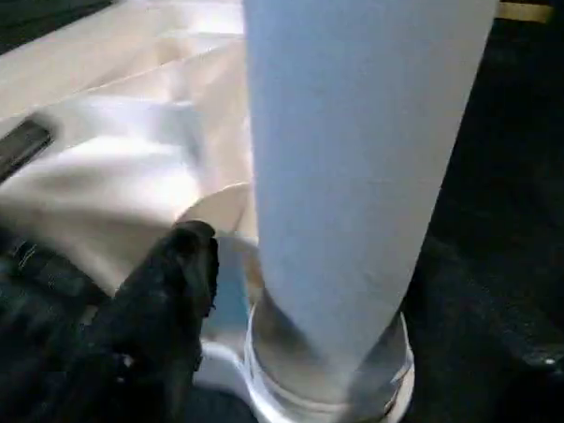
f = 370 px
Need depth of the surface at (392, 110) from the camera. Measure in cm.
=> Approximately 5.5 cm
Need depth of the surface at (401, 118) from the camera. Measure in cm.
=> Approximately 5.6 cm
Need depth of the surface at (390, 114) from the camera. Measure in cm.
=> Approximately 5.5 cm
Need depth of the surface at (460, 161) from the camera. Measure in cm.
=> Approximately 28.7 cm
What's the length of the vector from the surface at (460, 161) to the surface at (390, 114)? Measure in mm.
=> Approximately 263 mm
